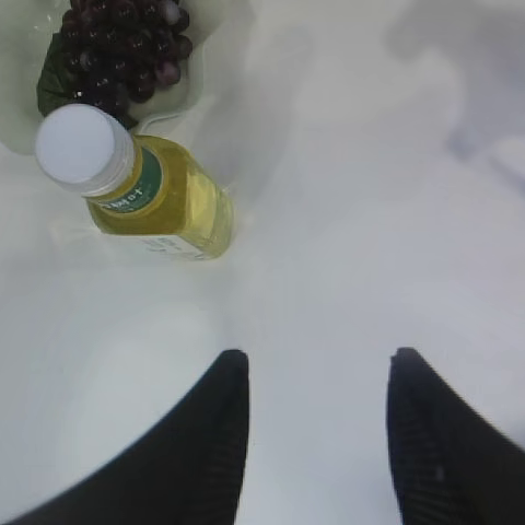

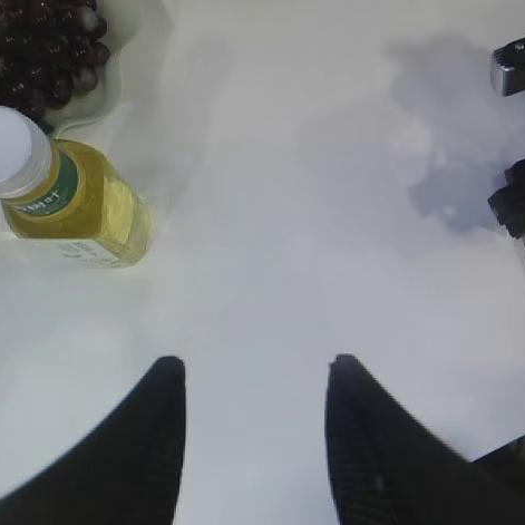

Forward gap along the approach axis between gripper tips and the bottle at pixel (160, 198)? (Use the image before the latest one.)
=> Something like 19.4 cm.
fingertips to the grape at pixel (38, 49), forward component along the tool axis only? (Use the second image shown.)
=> The grape at pixel (38, 49) is 32.9 cm ahead.
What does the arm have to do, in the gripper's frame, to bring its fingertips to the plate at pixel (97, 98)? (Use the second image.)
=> Looks like 12.6 cm to the left, 2.7 cm up and 35.9 cm forward.
